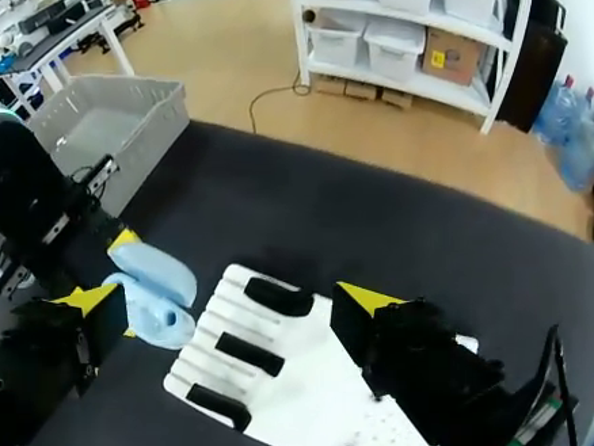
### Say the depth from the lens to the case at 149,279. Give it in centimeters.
14.8 cm

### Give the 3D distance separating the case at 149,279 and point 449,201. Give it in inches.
13.7 in

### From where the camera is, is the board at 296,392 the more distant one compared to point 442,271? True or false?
false

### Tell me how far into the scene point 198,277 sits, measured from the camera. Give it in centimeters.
30.9 cm

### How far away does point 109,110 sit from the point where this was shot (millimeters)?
475 mm

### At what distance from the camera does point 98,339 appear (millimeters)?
70 mm

